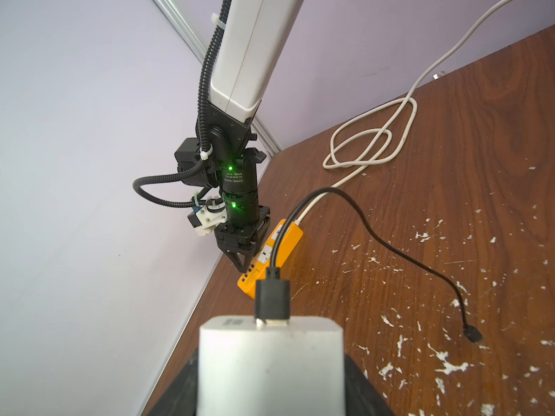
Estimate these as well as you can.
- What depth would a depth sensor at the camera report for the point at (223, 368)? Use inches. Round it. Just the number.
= 3
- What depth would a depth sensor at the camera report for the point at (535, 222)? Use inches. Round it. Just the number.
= 10
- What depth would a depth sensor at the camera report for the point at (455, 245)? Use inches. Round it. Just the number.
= 11
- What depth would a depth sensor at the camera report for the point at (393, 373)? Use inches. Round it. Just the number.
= 9
